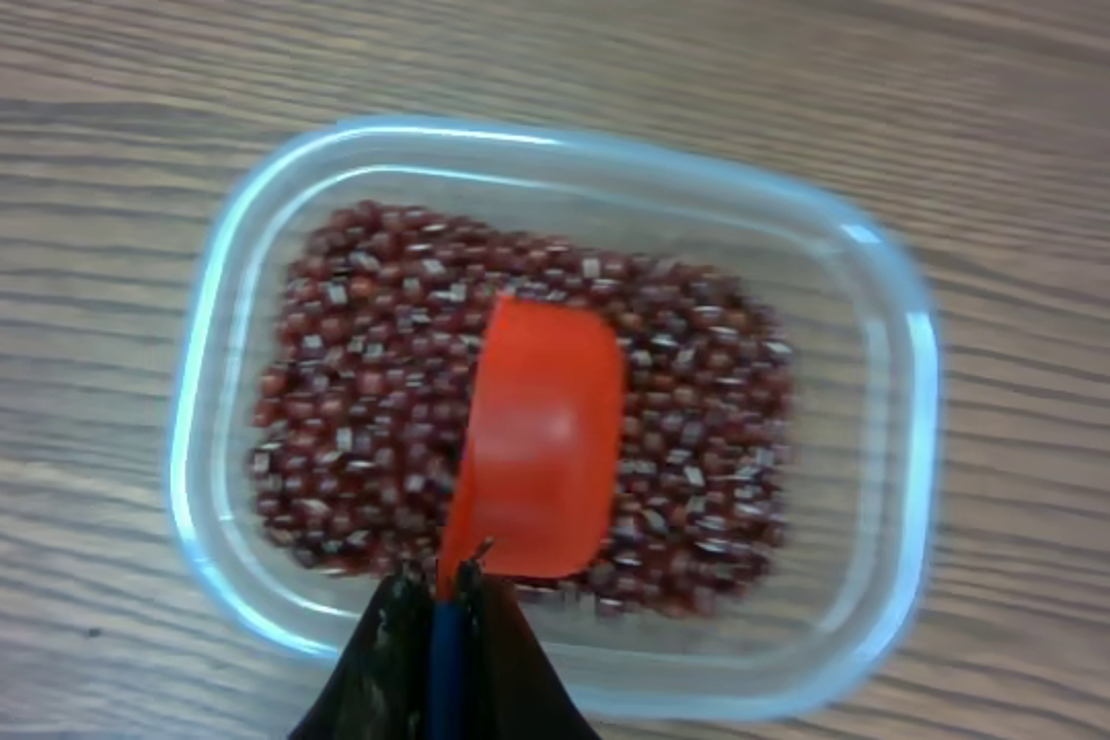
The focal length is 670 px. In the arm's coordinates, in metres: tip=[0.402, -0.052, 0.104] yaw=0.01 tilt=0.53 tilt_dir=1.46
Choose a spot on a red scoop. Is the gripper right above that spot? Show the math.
Red scoop: at (531, 440)
Spot straight below the gripper: (445, 539)
Gap right in the image ≈ 0.015 m
Gap up in the image ≈ 0.024 m
Image right, in the arm's axes = (cos(yaw), sin(yaw)) = (cos(0.01), sin(0.01)) = (1.000, 0.010)
Image up, in the arm's axes = (-sin(yaw), cos(yaw)) = (-0.010, 1.000)
Move = gap right × image right + gap up × image up = 0.015 × (1.000, 0.010) + 0.024 × (-0.010, 1.000) = (0.015, 0.024) m
New position = tip + move = (0.402, -0.052) + (0.015, 0.024) = (0.417, -0.028) m
Distance to move = √(0.015² + 0.024²) = 0.028 m
Lined up (within 0.02 m)? 0.028 ≥ 0.02, so no
